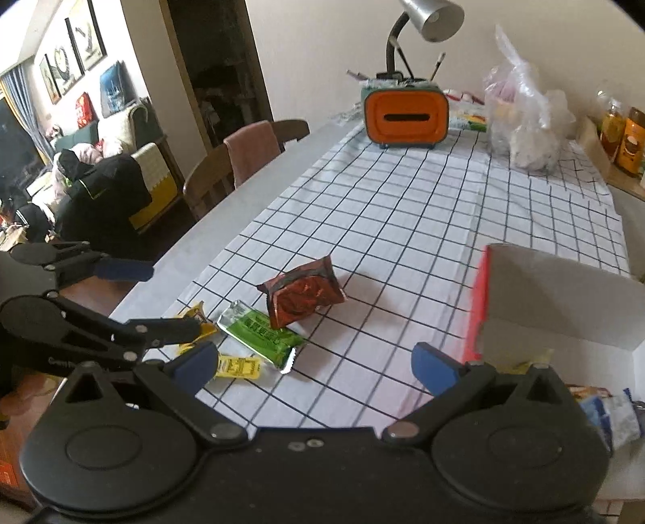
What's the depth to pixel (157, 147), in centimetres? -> 163.9 centimetres
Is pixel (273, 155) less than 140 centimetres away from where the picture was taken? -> yes
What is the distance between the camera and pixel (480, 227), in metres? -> 0.422 metres
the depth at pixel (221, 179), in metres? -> 0.784 metres
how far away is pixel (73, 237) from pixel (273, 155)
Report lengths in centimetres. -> 131.3 centimetres
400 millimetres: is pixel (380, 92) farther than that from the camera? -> yes
